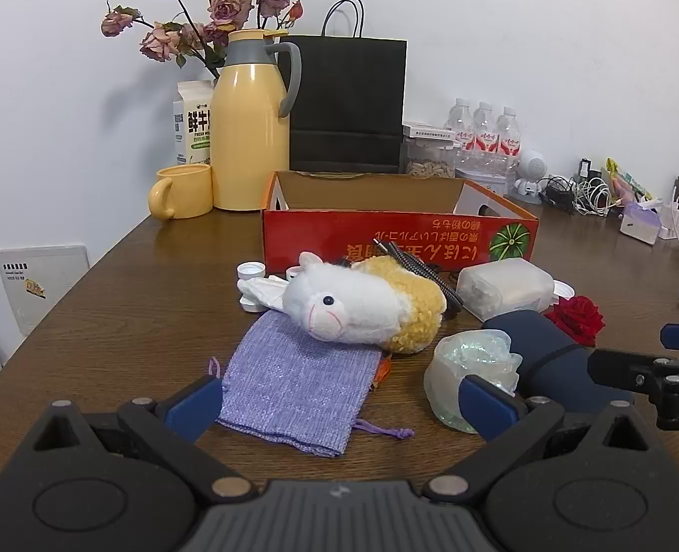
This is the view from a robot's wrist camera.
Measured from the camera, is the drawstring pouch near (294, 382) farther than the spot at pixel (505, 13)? no
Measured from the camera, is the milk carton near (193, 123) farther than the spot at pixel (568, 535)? yes
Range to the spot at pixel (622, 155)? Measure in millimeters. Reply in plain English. The spot at pixel (622, 155) lies at roughly 834 mm from the camera.
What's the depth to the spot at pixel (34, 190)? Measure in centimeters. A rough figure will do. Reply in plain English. The spot at pixel (34, 190) is at a depth of 78 cm.
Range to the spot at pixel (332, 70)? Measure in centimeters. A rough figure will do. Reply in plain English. From the viewpoint of this photo, the spot at pixel (332, 70) is 65 cm away.
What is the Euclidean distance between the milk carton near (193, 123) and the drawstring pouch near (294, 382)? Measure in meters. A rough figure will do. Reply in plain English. The milk carton near (193, 123) and the drawstring pouch near (294, 382) are 0.56 m apart.
